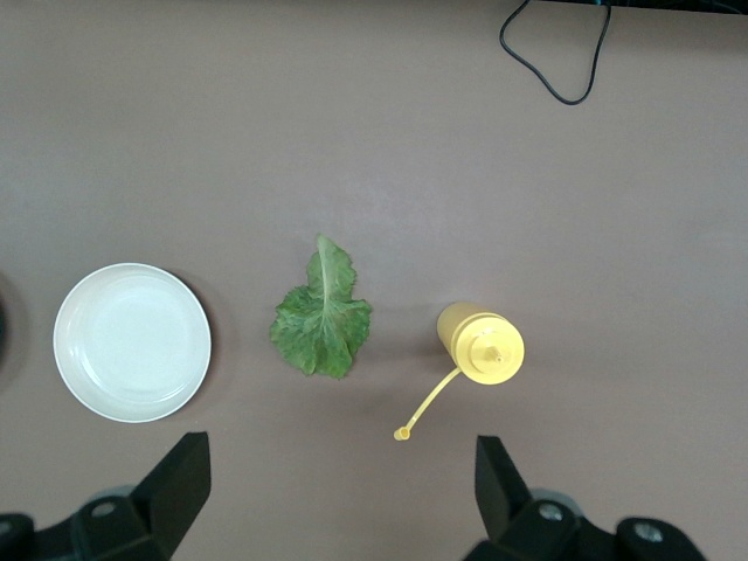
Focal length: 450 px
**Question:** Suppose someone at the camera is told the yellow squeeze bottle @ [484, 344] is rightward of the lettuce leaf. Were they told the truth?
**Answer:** yes

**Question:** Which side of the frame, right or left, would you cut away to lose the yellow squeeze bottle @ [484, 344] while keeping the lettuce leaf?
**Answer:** right

